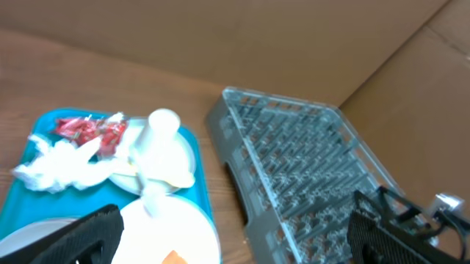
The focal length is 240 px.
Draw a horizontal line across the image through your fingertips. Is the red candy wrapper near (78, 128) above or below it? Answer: In the image, the red candy wrapper near (78, 128) is above the fingertips.
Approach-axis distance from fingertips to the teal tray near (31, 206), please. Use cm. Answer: Roughly 19.0 centimetres ahead of the tips.
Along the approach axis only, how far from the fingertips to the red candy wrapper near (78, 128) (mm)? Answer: About 310 millimetres, forward only.
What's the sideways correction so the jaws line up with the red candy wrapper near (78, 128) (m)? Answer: I'd say 0.279 metres to the left.
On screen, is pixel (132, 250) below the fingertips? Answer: Yes.
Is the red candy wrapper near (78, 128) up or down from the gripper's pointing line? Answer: Go down.
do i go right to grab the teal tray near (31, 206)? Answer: no
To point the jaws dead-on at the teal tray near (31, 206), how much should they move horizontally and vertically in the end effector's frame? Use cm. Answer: You'd move 29.6 centimetres to the left and 17.6 centimetres down.
